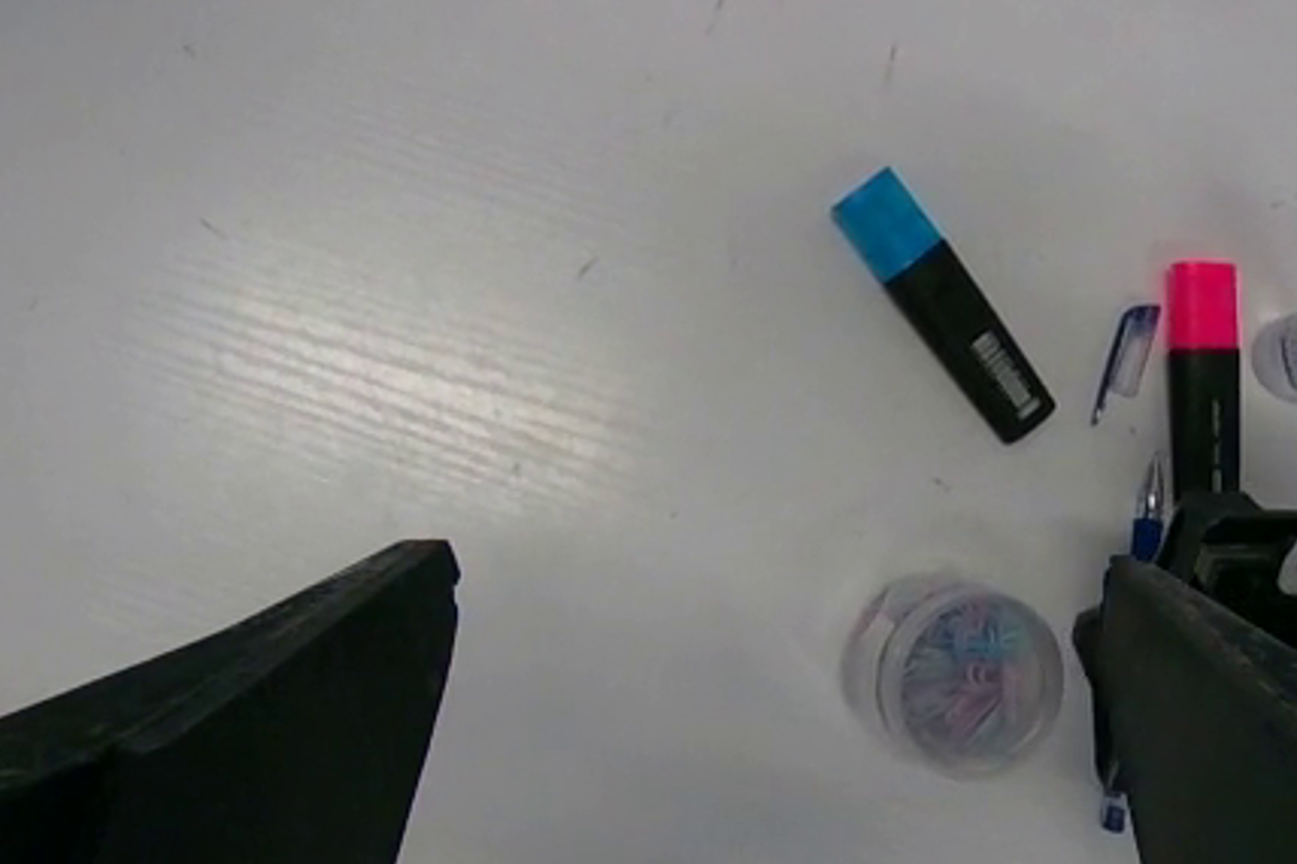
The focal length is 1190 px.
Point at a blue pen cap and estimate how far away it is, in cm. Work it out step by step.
Location: (883, 219)
Edge pixels: (860, 189), (913, 263)
Apparent size = √((913 − 860)² + (263 − 189)²) = 91 px
Actual size ≈ 3.1 cm
Distance from the camera = focal length × actual size ÷ apparent size = 1190 × 3.1 ÷ 91 = 40.5 cm
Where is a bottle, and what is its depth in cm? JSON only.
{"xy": [1292, 350], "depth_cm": 43.5}
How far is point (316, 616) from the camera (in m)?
0.115
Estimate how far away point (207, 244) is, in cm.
37.1
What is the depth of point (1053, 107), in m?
0.443
